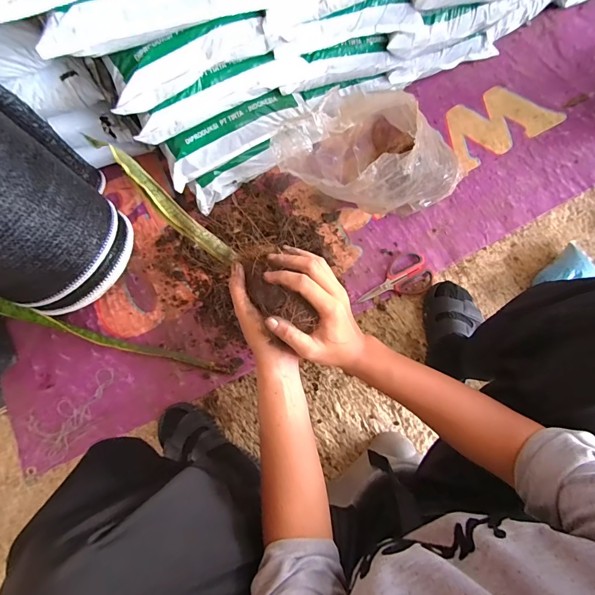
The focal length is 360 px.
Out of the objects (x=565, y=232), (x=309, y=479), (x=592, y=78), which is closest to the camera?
(x=309, y=479)

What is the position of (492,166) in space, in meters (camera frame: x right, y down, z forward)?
(0.466, -0.312, 0.814)

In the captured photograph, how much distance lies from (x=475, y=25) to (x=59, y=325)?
3.734ft

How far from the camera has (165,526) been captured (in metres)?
0.34

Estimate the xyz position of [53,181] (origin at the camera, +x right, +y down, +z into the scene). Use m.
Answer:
(-0.401, -0.193, 0.613)

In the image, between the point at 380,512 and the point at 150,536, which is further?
the point at 380,512

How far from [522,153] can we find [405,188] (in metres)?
0.39

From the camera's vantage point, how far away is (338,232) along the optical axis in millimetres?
810

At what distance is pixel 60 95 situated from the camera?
2.308 feet

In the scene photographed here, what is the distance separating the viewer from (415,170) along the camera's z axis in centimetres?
62.3

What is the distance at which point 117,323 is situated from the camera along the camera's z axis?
79.1 cm

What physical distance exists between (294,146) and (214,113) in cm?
16.6

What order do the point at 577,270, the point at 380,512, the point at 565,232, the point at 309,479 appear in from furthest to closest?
the point at 565,232
the point at 577,270
the point at 380,512
the point at 309,479

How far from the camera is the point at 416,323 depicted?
74.6 centimetres

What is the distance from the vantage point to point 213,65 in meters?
0.63

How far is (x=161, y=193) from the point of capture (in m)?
0.43

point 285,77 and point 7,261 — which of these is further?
point 285,77

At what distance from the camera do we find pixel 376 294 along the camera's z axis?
30.17 inches

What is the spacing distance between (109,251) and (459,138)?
0.83m

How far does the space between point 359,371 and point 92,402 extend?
61.3cm

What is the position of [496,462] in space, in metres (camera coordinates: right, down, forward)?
(0.201, 0.164, 0.351)

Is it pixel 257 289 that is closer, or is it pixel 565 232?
pixel 257 289

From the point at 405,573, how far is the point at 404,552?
1.7cm
